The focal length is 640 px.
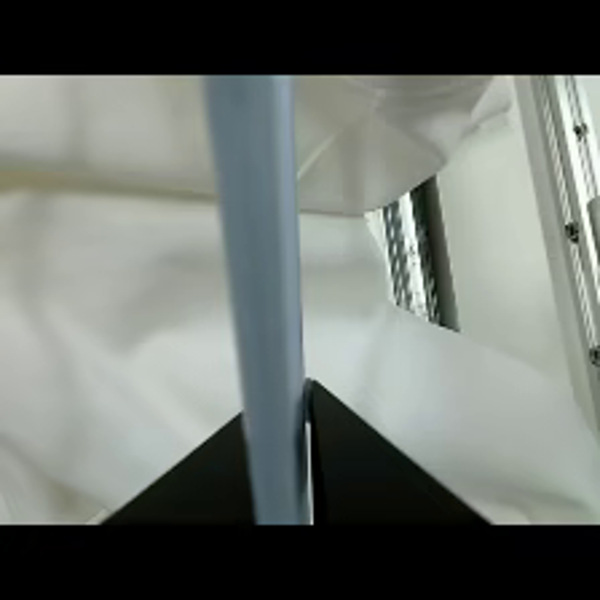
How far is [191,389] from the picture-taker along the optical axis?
269mm

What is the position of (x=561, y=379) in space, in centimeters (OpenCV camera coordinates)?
(14.8, 3.7, 33.9)

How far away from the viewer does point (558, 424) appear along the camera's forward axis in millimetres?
321

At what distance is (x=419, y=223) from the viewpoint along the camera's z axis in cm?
33.8

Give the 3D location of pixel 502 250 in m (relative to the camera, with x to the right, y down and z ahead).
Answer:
(0.119, -0.032, 0.346)

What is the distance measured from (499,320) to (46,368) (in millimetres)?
223

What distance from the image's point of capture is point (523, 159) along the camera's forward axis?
0.360 metres

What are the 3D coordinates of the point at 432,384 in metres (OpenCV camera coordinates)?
(0.075, 0.037, 0.315)

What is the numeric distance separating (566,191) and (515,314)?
0.082 meters

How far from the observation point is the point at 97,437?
0.841 ft

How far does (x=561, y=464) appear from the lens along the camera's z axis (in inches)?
12.25

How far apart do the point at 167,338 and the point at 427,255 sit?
14.5 cm

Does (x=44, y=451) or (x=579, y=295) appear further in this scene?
(x=579, y=295)

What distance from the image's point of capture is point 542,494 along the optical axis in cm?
30.8

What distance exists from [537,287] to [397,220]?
3.36 inches

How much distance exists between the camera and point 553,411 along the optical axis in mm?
325

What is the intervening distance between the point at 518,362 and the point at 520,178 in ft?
0.342

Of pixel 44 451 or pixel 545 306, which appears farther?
pixel 545 306

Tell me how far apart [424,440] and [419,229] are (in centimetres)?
10.9

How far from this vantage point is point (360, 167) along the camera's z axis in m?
0.310
